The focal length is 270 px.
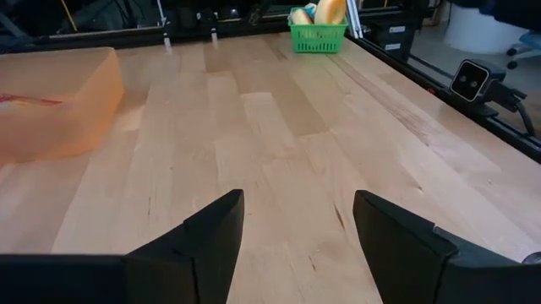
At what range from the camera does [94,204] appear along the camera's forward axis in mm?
242

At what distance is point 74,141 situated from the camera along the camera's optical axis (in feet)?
0.970

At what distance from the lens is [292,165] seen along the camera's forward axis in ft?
0.903

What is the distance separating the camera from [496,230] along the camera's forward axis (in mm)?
213

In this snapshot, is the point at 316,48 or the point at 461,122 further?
the point at 316,48

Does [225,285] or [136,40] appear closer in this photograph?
[225,285]

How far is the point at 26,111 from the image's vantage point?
0.273 metres

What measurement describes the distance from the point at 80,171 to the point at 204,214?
262 mm

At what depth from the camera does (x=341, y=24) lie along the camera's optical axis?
0.512 metres

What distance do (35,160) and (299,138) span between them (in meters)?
0.289

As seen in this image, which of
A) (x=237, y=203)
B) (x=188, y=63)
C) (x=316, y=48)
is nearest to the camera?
(x=237, y=203)

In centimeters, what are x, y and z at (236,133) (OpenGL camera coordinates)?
(-4.2, 2.4, -31.7)

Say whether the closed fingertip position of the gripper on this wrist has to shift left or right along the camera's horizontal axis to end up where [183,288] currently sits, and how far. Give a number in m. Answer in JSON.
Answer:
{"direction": "left", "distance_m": 0.028}

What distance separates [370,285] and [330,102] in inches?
9.44

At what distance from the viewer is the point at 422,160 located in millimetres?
276

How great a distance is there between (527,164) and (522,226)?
0.295ft

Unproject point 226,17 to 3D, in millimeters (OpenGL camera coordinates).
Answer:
(-112, 328, -649)

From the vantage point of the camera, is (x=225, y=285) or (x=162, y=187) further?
(x=162, y=187)

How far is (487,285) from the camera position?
47 mm

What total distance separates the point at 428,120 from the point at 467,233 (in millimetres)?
161

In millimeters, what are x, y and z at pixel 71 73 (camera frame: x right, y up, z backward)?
(-312, 125, -418)

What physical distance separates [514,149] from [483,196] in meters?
0.094

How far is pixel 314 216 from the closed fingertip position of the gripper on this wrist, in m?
0.125

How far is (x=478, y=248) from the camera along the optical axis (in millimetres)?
63

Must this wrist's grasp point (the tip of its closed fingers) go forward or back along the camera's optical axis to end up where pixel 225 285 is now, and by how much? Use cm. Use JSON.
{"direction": "back", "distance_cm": 2.7}

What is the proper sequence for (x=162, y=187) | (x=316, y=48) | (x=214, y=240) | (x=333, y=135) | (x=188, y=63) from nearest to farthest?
1. (x=214, y=240)
2. (x=162, y=187)
3. (x=333, y=135)
4. (x=188, y=63)
5. (x=316, y=48)

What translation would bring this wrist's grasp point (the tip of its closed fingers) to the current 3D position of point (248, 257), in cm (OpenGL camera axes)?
(-2.9, -5.7, -9.2)
